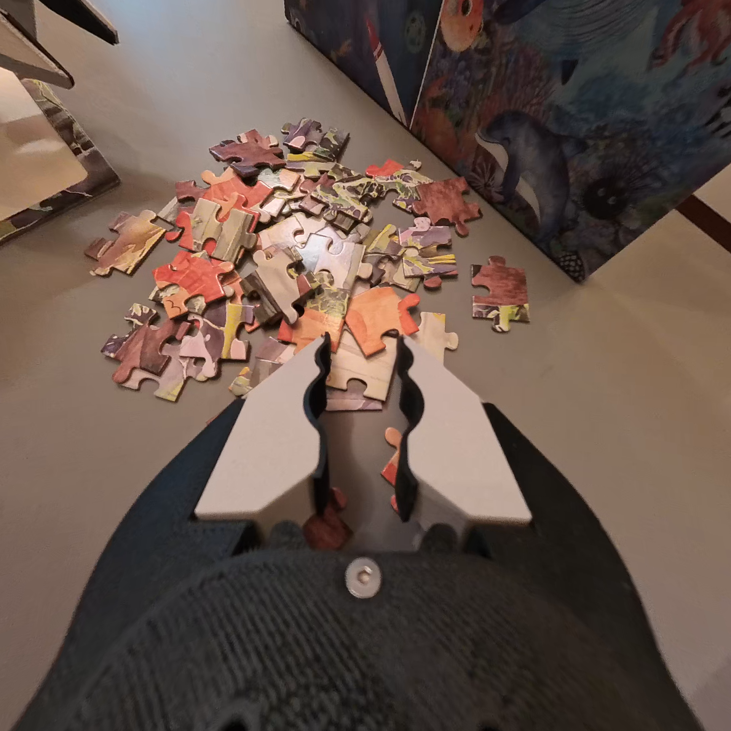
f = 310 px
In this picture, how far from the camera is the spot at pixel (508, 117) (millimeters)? About 161 mm.
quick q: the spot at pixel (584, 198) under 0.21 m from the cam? Yes.
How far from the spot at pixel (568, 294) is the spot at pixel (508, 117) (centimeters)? About 10.0 cm.
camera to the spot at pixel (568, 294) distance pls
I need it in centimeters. About 17.7 cm.
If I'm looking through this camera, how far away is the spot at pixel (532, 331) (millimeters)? About 169 mm.
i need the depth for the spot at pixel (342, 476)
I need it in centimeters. About 14.3 cm.
